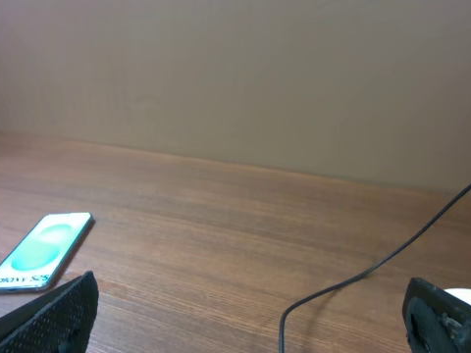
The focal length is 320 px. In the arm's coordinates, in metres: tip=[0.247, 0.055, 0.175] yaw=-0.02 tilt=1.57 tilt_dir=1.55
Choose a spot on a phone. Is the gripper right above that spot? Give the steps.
Phone: at (26, 273)
Spot straight below the gripper: below the image
Error right in the image ≈ -0.244 m
Error up in the image ≈ 0.199 m
Image right, in the arm's axes = (cos(yaw), sin(yaw)) = (cos(-0.02), sin(-0.02)) = (1.000, -0.020)
Image up, in the arm's axes = (-sin(yaw), cos(yaw)) = (0.020, 1.000)
Move = error right × image right + error up × image up = -0.244 × (1.000, -0.020) + 0.199 × (0.020, 1.000) = (-0.240, 0.204) m
Target = tip + move = (0.247, 0.055) + (-0.240, 0.204) = (0.007, 0.259) m
Distance to move = √((-0.240)² + 0.204²) = 0.315 m
Lined up (within 0.02 m)? 0.315 ≥ 0.02, so no
